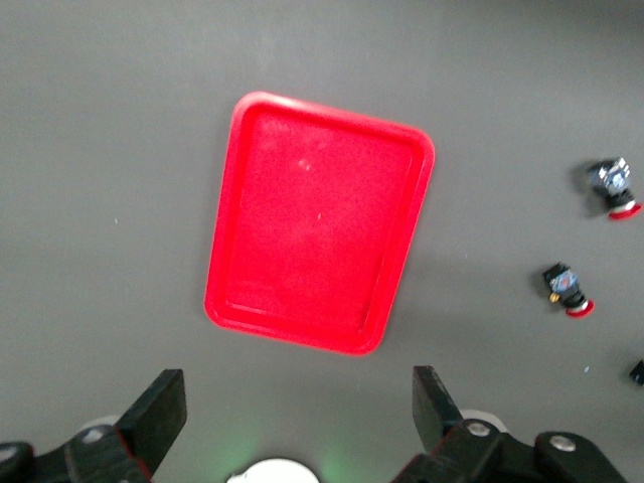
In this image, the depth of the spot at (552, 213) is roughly 549 mm.
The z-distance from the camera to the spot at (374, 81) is 507 mm.
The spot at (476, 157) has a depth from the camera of 531 mm.
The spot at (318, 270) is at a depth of 577 mm.
